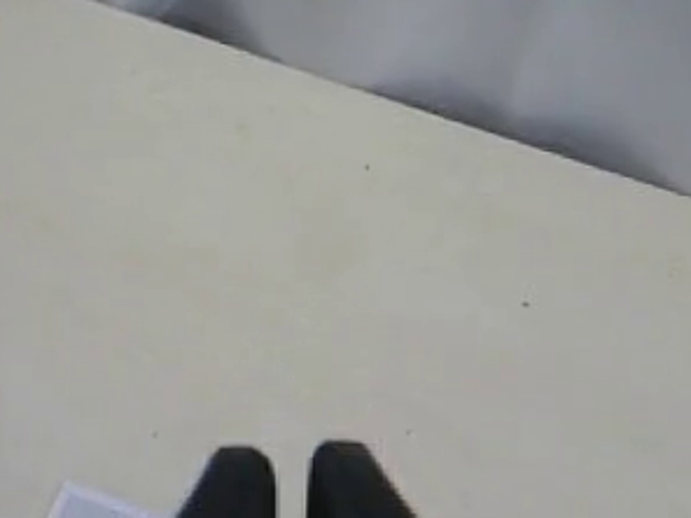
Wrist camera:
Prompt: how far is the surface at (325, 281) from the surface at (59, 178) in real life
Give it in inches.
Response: 5.2 in.

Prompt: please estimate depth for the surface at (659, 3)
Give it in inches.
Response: 18.8 in.

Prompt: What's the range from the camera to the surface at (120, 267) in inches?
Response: 19.4 in.

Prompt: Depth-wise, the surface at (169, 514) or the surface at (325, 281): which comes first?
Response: The surface at (169, 514).

